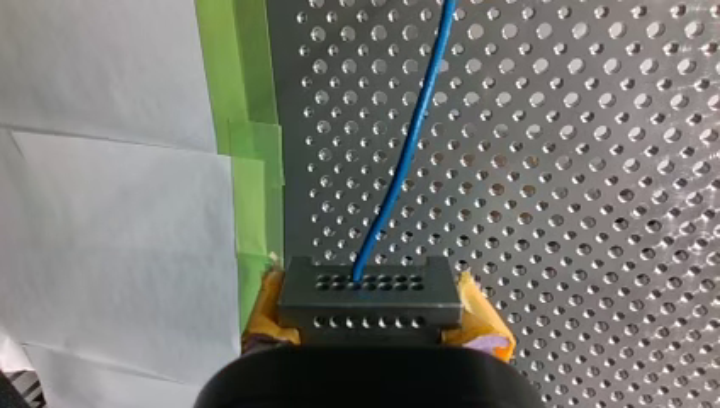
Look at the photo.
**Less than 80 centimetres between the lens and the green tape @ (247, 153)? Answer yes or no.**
Yes

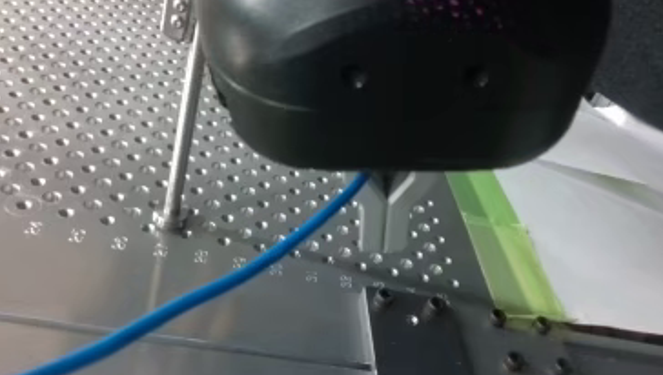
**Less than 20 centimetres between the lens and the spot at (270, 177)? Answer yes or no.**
No

